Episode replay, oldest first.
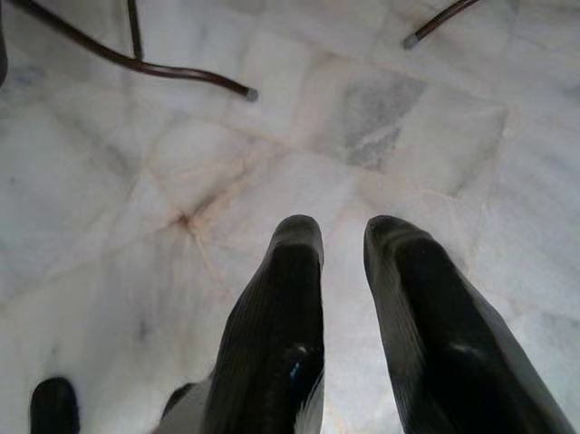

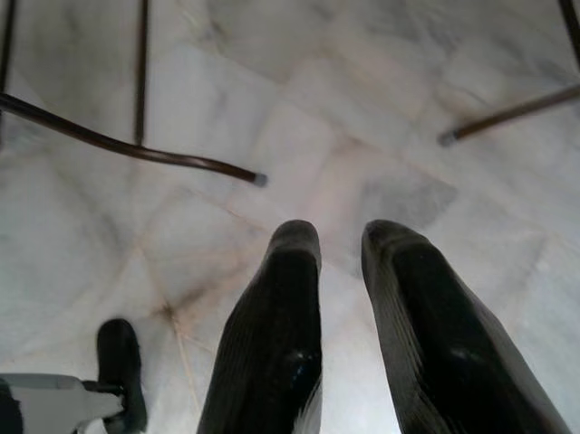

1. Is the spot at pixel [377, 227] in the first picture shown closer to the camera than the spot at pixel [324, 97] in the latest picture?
Yes.
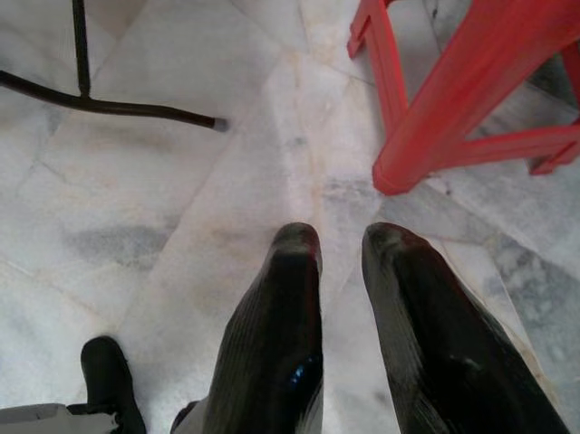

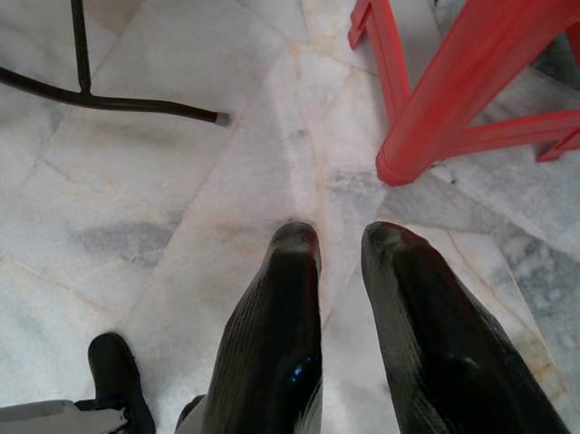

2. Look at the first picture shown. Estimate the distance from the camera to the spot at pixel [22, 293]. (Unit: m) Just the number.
0.672
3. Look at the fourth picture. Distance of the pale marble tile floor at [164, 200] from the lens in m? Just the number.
0.693
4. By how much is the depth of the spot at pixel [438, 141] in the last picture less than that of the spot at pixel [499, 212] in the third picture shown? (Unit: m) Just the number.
0.177
